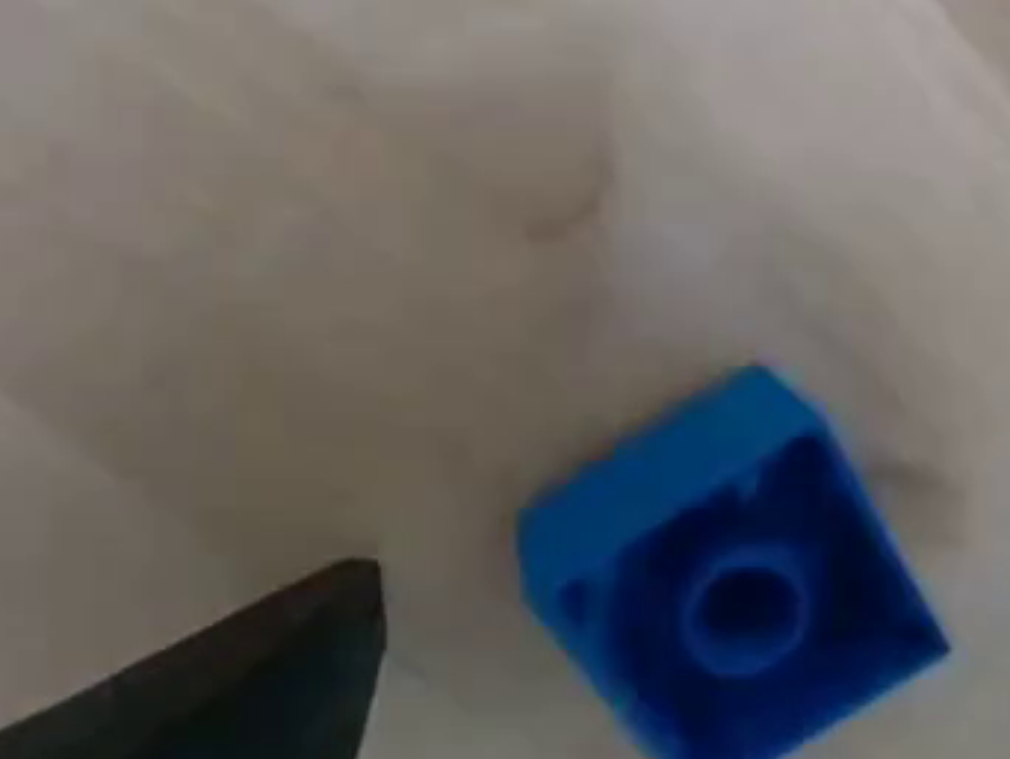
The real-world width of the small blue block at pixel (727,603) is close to 3.1 centimeters.
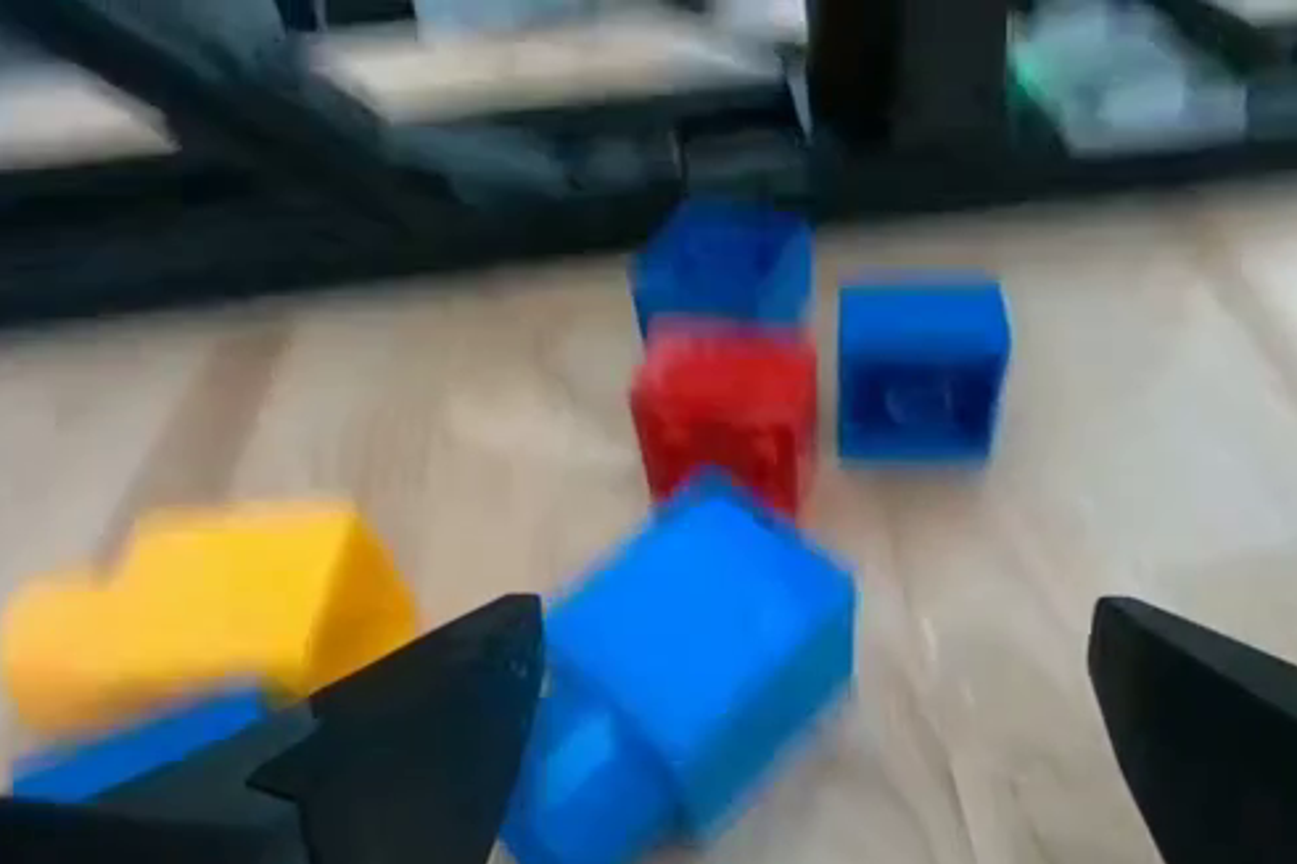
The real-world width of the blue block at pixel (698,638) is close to 4.0 centimeters.
